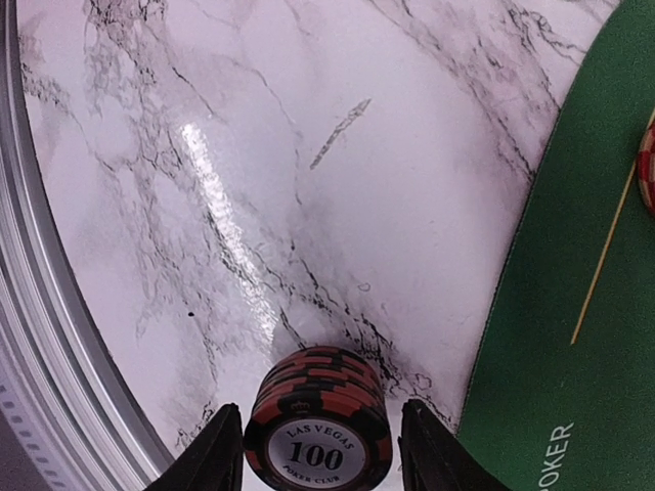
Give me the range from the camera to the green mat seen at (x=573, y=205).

9.7 cm

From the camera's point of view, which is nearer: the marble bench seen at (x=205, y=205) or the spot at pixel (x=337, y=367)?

the spot at pixel (x=337, y=367)

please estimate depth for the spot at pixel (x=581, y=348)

10.2 cm

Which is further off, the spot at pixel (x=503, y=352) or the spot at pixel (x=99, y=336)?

the spot at pixel (x=99, y=336)

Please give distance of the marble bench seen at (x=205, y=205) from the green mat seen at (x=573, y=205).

12.5 cm

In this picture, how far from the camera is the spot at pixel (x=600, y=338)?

10.1 cm

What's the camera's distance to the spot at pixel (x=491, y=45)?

9.5 cm

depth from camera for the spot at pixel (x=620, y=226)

9.5 cm

